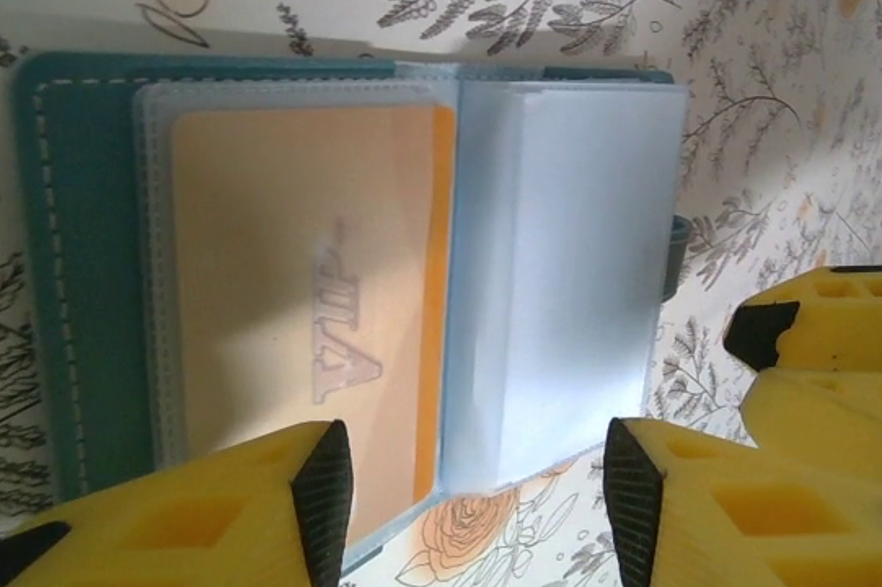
### Measure the gap from the fingertips to the orange-yellow credit card @ x=307, y=295.
0.036 m

